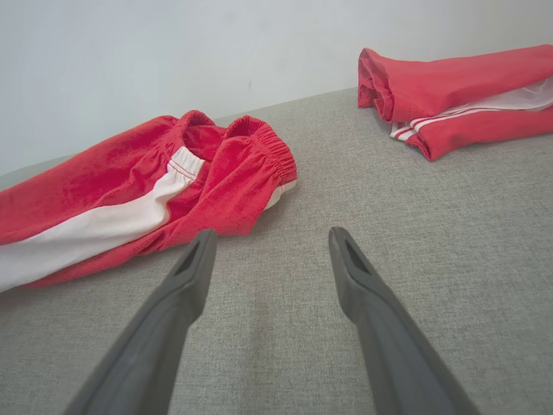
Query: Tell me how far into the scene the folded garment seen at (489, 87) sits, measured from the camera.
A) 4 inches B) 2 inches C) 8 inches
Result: C)
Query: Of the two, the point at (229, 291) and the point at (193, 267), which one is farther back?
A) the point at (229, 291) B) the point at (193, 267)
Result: A)
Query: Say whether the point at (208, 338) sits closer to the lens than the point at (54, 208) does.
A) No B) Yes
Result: B)
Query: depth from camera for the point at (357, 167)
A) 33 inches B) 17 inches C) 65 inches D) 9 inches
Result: D)
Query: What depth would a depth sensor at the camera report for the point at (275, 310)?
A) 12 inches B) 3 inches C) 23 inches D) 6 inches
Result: D)
